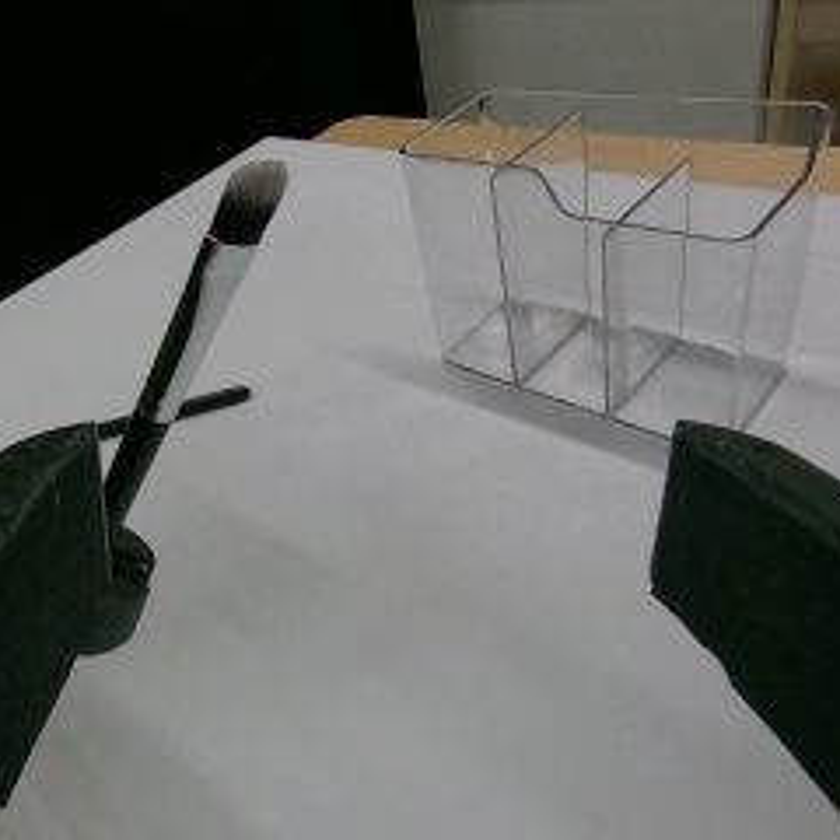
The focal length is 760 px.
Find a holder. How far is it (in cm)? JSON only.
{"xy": [617, 274], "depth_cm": 24.8}
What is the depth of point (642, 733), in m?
0.203
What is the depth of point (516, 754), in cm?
20.7
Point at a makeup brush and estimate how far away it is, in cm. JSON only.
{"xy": [257, 183], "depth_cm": 11.1}
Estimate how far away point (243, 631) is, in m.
0.263
